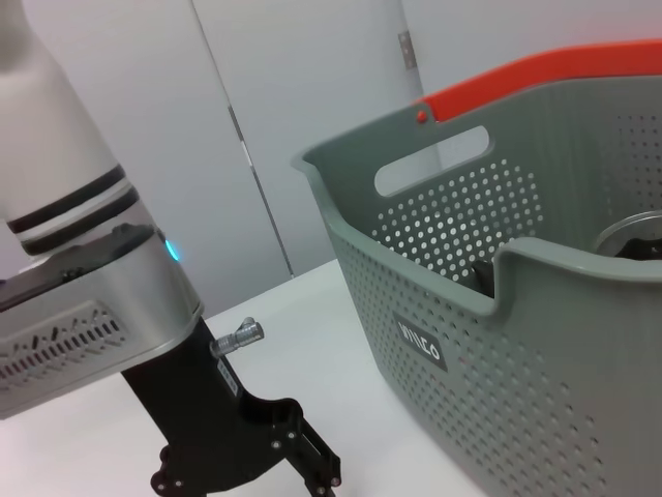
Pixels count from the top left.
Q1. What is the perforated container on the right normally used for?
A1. Holding or carrying items

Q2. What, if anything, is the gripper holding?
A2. Nothing

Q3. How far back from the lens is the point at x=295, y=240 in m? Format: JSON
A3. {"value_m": 0.834}

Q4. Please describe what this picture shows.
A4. A black and silver robotic gripper is positioned over a white surface beside a grey perforated basket with a red handle, which contains a few partly visible items.

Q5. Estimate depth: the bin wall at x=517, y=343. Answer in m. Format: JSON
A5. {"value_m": 0.251}

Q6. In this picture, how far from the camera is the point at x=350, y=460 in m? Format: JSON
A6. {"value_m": 0.440}

